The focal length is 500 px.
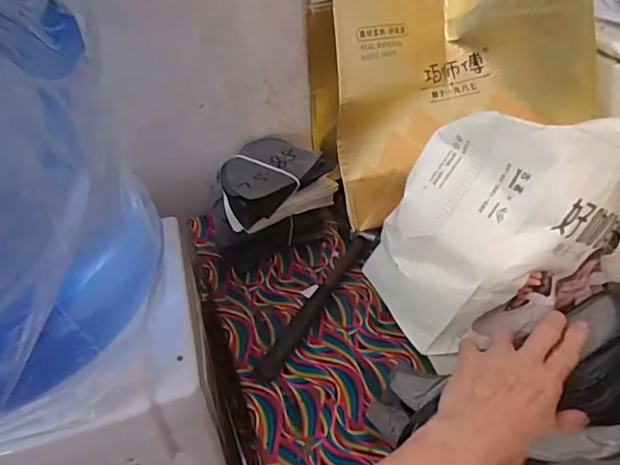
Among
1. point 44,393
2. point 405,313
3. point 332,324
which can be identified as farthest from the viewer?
point 332,324

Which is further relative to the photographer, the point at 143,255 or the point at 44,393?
the point at 143,255

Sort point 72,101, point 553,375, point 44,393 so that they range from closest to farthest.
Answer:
1. point 72,101
2. point 44,393
3. point 553,375

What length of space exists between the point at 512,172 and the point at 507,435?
8.14 inches

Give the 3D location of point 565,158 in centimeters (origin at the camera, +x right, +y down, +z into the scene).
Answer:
(20.0, -5.8, 39.0)

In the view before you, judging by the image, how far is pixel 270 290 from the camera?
23.08 inches

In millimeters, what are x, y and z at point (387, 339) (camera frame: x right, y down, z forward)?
(81, 112, 526)

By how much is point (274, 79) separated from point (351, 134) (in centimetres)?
13.6

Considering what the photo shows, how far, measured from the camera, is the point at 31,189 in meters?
0.267

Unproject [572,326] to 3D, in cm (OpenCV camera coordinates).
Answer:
(22.9, 8.2, 43.7)

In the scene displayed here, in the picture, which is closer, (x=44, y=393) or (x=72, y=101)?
(x=72, y=101)

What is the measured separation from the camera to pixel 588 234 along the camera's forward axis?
0.421 m

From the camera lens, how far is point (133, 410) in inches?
14.71

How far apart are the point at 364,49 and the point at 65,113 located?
14.10 inches

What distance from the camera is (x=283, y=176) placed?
59.5 cm

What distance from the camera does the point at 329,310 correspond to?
559 mm

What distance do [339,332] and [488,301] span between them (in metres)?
0.162

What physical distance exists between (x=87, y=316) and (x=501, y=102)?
0.532 meters

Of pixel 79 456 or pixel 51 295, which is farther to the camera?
pixel 79 456

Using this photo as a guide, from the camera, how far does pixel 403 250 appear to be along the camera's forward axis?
0.470 m

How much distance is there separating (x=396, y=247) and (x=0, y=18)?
0.350m

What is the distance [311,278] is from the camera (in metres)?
0.598

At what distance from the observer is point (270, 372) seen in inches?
19.65
